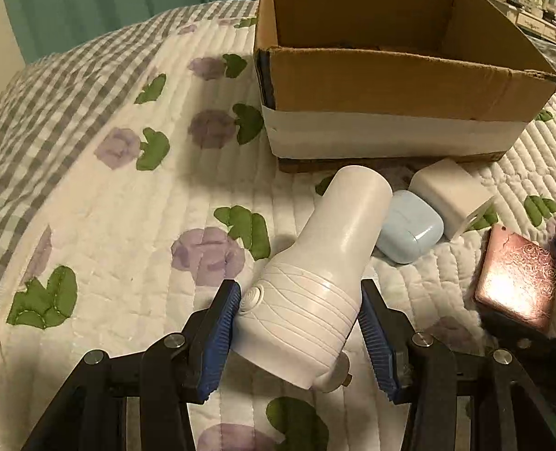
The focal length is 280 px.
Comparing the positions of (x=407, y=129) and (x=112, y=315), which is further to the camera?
(x=407, y=129)

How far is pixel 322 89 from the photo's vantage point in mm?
140

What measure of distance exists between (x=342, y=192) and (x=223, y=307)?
7.0cm

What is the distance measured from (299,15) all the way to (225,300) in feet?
0.973

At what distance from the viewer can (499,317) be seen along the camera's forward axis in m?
0.128

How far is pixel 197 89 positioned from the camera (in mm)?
247

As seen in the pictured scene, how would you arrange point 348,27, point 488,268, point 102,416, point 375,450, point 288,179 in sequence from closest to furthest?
1. point 102,416
2. point 375,450
3. point 488,268
4. point 288,179
5. point 348,27

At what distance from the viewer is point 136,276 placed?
0.136 m

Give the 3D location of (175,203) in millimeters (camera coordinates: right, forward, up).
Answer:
(-68, 180, 14)

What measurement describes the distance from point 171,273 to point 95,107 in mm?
168

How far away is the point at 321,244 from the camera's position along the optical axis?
108 millimetres

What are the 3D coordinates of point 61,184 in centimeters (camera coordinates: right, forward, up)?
(-13.3, 13.5, 2.3)

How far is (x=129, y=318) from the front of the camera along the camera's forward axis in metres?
0.121

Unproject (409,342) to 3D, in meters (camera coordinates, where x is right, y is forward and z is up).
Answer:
(0.038, 0.072, -0.035)

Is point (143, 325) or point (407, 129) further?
point (407, 129)

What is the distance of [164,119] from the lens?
0.735ft

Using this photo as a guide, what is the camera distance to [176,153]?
0.206 metres

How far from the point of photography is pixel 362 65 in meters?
0.124

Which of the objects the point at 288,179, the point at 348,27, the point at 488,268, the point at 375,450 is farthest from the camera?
the point at 348,27

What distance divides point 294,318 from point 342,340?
0.067 ft

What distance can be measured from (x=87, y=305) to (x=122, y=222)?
0.193 feet

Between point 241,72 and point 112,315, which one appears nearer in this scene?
point 112,315
